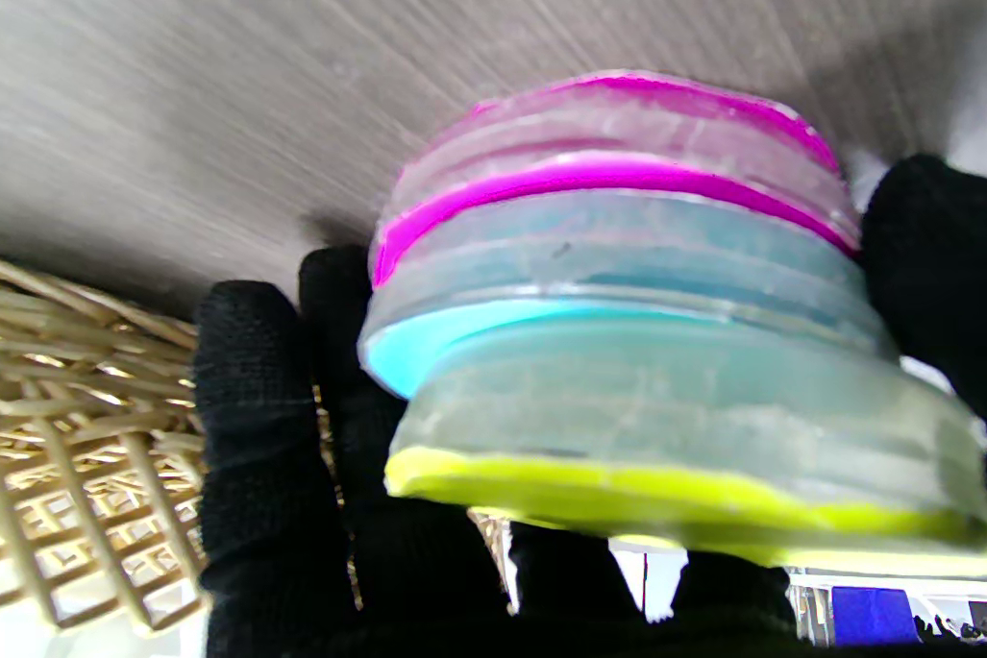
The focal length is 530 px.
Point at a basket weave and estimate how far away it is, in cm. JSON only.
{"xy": [55, 422], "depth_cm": 11.3}
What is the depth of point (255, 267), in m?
0.12
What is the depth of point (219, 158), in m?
0.09
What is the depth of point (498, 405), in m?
0.06
